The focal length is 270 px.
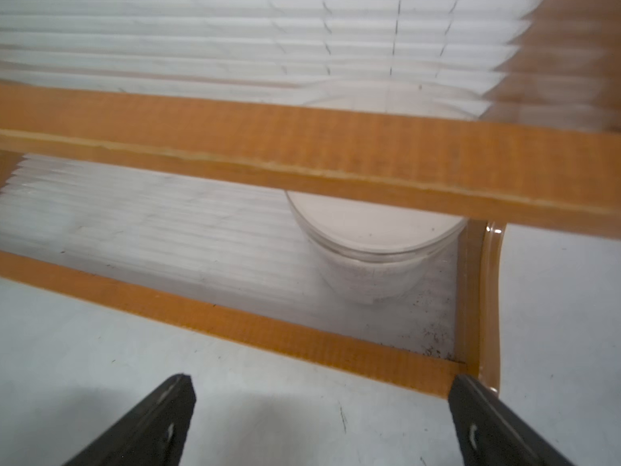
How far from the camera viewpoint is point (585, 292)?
18.1cm

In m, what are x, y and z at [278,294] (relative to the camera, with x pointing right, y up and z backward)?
(-0.025, -0.044, -0.210)

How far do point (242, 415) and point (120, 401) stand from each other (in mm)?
94

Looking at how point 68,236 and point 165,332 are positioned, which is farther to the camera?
point 68,236

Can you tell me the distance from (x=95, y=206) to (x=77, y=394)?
161 mm

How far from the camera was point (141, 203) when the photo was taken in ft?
0.90

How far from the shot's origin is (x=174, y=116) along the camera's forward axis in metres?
0.08

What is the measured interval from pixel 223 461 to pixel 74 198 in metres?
0.28

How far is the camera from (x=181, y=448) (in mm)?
89

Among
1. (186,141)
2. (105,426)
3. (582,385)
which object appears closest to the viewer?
(186,141)

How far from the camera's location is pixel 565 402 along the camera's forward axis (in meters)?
0.16

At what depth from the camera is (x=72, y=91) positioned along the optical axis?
0.09 meters

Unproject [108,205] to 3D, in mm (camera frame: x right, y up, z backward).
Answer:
(-202, 25, -279)

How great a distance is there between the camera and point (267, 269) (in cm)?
22.2

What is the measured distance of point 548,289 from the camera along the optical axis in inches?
7.31

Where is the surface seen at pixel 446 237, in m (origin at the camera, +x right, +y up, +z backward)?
(0.049, -0.002, -0.094)

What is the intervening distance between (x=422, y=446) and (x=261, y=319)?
126 millimetres

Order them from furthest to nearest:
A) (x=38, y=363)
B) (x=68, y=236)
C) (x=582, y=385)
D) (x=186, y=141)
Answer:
(x=68, y=236)
(x=38, y=363)
(x=582, y=385)
(x=186, y=141)

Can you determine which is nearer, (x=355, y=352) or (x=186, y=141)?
(x=186, y=141)

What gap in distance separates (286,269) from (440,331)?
0.12 meters

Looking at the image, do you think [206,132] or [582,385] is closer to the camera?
[206,132]

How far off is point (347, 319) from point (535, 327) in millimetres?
129

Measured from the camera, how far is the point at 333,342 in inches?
6.99
